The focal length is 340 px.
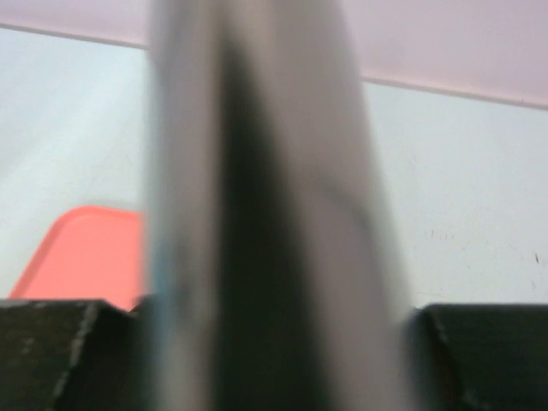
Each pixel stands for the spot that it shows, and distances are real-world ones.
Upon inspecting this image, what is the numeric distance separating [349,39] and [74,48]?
0.432 m

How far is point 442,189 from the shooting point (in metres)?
0.388

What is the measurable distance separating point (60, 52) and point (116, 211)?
0.344 metres

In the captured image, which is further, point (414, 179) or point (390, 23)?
point (390, 23)

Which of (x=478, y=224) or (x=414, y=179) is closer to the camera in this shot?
(x=478, y=224)

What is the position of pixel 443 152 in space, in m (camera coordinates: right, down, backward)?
(0.208, -0.069, -0.418)

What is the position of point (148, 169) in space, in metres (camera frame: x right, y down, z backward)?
(-0.154, -0.045, -0.398)

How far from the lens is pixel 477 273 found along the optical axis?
33.3 cm

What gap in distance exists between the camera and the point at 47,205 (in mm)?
373

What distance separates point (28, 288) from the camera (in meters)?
0.320

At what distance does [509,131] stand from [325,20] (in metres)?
0.287

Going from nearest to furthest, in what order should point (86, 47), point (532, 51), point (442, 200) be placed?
point (442, 200) < point (532, 51) < point (86, 47)

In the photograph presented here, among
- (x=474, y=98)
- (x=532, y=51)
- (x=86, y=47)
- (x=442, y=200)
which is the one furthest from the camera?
(x=86, y=47)

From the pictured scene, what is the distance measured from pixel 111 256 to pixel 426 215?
1.107 ft

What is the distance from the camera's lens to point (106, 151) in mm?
415

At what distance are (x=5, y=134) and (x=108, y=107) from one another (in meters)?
0.130

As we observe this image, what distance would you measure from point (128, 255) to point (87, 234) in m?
0.054

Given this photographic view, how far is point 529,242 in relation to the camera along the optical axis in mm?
351

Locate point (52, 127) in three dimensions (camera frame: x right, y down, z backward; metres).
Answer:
(-0.298, -0.107, -0.437)

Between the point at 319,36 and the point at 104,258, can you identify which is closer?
the point at 104,258

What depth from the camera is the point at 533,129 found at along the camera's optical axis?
440 mm

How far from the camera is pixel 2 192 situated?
38.2cm

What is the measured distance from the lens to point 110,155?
41.2 cm
